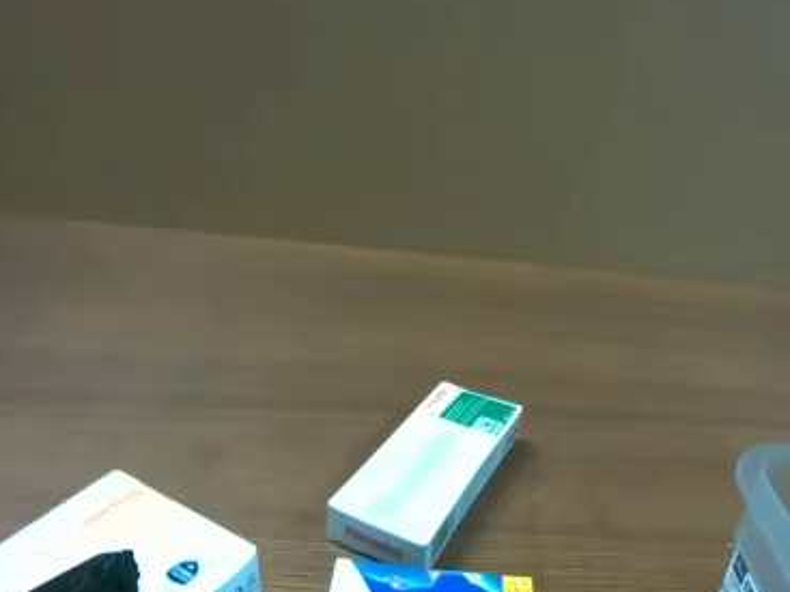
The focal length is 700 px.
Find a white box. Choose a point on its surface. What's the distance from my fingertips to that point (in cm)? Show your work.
Where the fingertips would meet: at (475, 589), depth ≈ 9.5 cm
White box: at (397, 511), depth ≈ 30.5 cm
Forward = object depth - fingertip depth = 30.5 - 9.5 = 21.0 cm
Right of the fingertips ≈ -3.6 cm
Down from the fingertips ≈ 4.0 cm
Total distance = √(forward² + right² + down²) = √(21.0² + (-3.6)² + 4.0²) = 21.7 cm
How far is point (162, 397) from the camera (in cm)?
39.4
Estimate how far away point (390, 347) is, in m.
0.473
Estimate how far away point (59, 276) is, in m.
0.497
